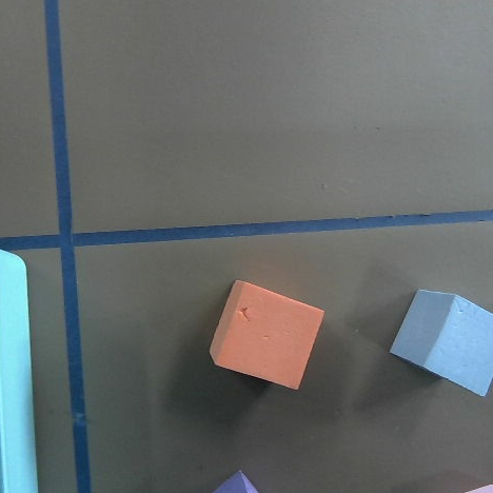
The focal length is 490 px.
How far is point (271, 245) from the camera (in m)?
0.404
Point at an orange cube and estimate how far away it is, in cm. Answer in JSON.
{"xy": [267, 331], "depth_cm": 34.4}
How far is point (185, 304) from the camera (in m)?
0.388
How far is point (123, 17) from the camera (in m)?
0.379
